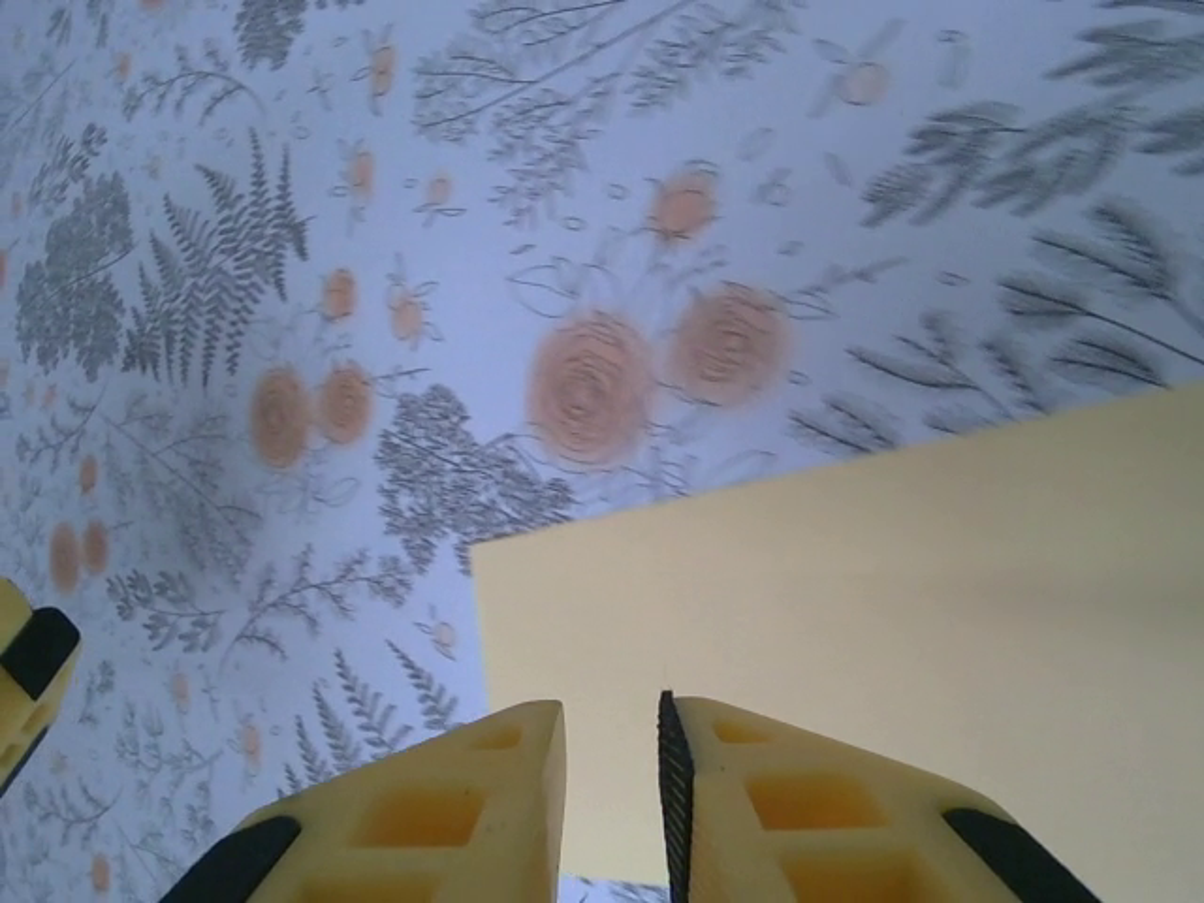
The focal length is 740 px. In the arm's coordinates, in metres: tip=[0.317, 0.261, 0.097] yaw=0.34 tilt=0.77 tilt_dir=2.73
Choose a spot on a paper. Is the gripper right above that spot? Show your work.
Paper: at (885, 602)
Going straight down, the gripper lands at: (836, 625)
Error right in the picture: about 0.011 m
Error up in the picture: about 0.006 m
Picture right, in the arm's axes = (cos(yaw), sin(yaw)) = (cos(0.34), sin(0.34)) = (0.943, 0.333)
Picture up, in the arm's axes = (-sin(yaw), cos(yaw)) = (-0.333, 0.943)
Move = error right * picture right + error up * picture up = 0.011 * (0.943, 0.333) + 0.006 * (-0.333, 0.943) = (0.008, 0.009) m
Goal = tip + move = (0.317, 0.261) + (0.008, 0.009) = (0.325, 0.270) m
Length of the move = sqrt(0.008^2 + 0.009^2) = 0.012 m
Lined up (within 0.02 m)? 0.012 < 0.02, so yes
